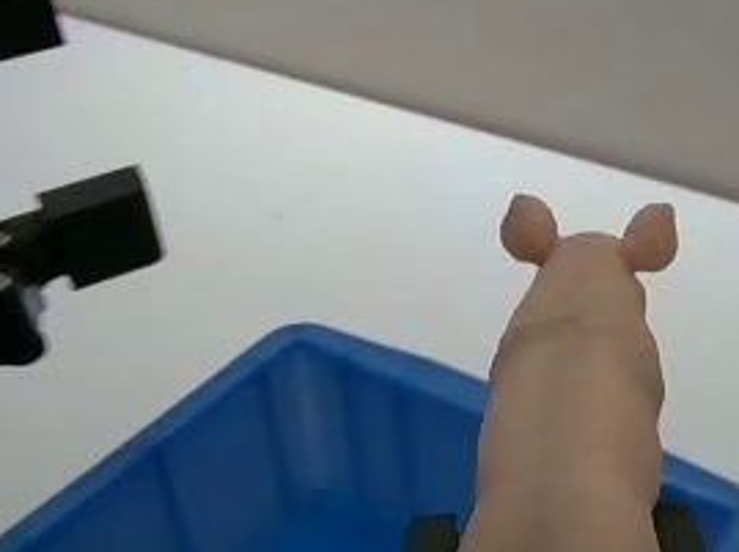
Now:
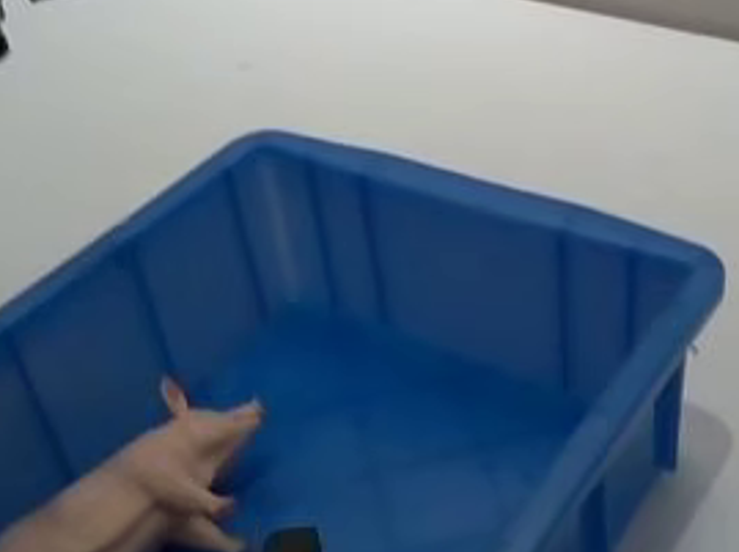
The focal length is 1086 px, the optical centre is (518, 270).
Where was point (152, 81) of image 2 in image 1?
[185, 225]
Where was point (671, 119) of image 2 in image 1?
[706, 297]
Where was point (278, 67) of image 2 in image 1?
[312, 217]
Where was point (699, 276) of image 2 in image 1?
out of view
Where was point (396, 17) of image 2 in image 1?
[431, 168]
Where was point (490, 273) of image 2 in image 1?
hidden
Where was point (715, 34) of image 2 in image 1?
out of view
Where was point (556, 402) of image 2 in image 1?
out of view
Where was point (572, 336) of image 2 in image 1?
out of view
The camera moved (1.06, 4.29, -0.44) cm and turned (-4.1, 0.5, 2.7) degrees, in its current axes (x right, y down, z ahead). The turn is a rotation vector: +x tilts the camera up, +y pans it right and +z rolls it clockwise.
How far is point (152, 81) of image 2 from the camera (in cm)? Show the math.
Same point in image 1: (185, 225)
Lens distortion: small
With the camera's turn undone = (185, 225) rotated by (4.1, -0.5, -2.7) degrees = (169, 163)
Disparity in y = 163 - 81 = 82 px
Pixels from centre = 163 - 270 = -107 px
Depth = (focal length · move down - pixels from centre · move ahead) / disparity = (1086 · 4.29 - (-107) · (-0.44)) / 82 = (4658.94 - 47.08) / 82 = 4611.86 / 82 = 56.2 cm
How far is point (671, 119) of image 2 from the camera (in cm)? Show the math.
Same point in image 1: (706, 297)
Lens distortion: small
With the camera's turn undone = (706, 297) rotated by (4.1, -0.5, -2.7) degrees = (696, 211)
Disparity in y = 211 - 119 = 92 px
Pixels from centre = 211 - 270 = -59 px
Depth = (focal length · move down - pixels from centre · move ahead) / disparity = (1086 · 4.29 - (-59) · (-0.44)) / 92 = (4658.94 - 25.96) / 92 = 4632.98 / 92 = 50.4 cm
